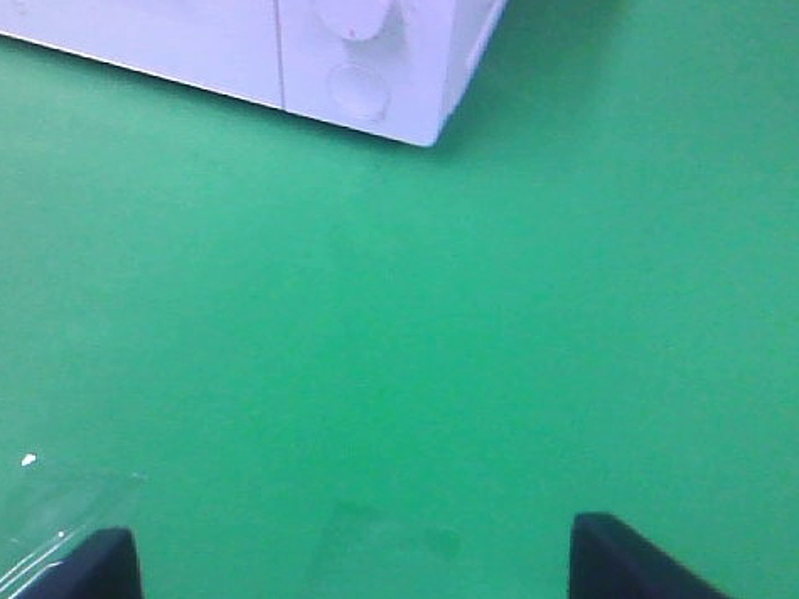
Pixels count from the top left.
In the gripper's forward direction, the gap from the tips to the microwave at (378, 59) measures 35.5 centimetres.
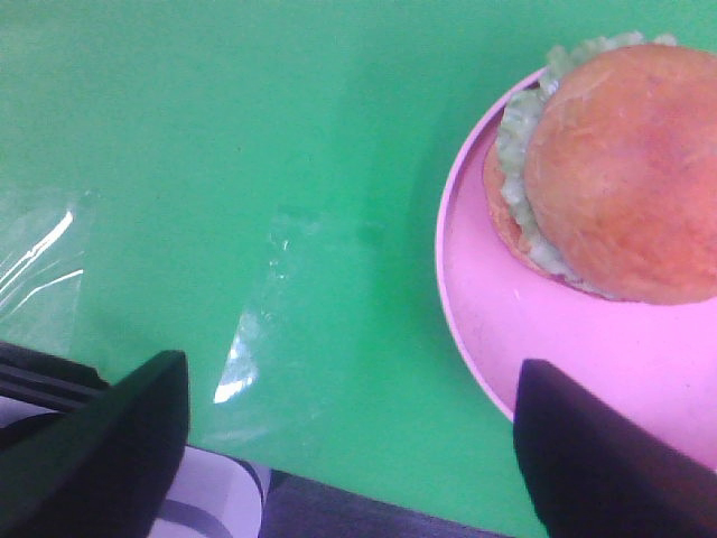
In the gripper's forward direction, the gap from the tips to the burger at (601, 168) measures 8.4 centimetres.
